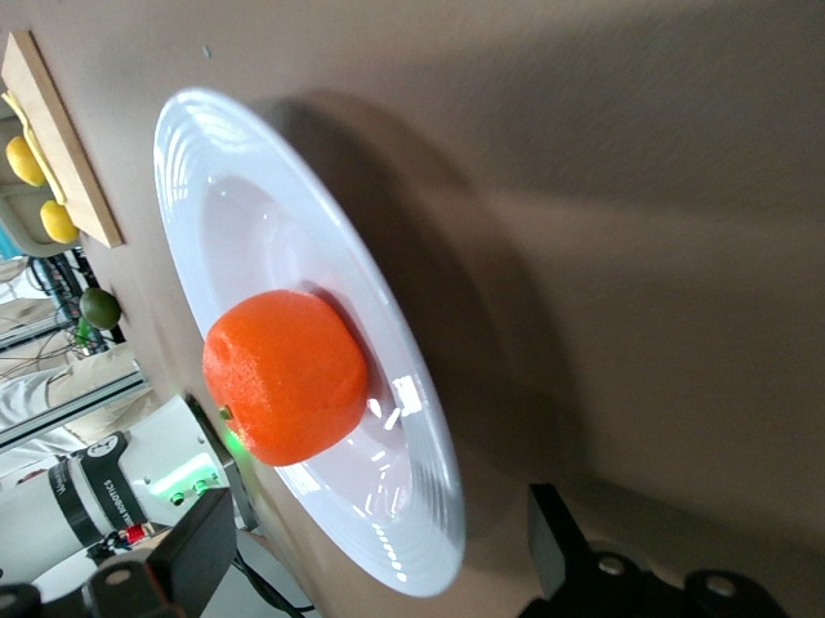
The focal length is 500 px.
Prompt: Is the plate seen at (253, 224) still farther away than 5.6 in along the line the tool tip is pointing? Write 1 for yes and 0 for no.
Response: 0

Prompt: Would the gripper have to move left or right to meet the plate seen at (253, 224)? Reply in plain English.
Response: Aligning the TCP with the plate seen at (253, 224) requires a shift to the left.

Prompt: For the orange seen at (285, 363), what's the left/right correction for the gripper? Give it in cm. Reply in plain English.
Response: Seen from the wrist camera, the orange seen at (285, 363) is offset from the fingertips by 3.8 cm left.

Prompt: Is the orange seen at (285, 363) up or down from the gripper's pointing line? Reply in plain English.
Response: In the tool frame, the vertical direction toward the orange seen at (285, 363) is up.

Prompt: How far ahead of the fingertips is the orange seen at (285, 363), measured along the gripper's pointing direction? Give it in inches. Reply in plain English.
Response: Only counting the approach direction, the orange seen at (285, 363) is forward of the fingertip plane by 1.2 in.

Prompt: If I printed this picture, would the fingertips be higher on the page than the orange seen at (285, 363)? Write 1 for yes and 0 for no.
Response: 0.

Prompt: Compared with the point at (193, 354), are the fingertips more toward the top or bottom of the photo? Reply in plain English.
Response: The fingertips are nearer the bottom of the photo than the point at (193, 354).

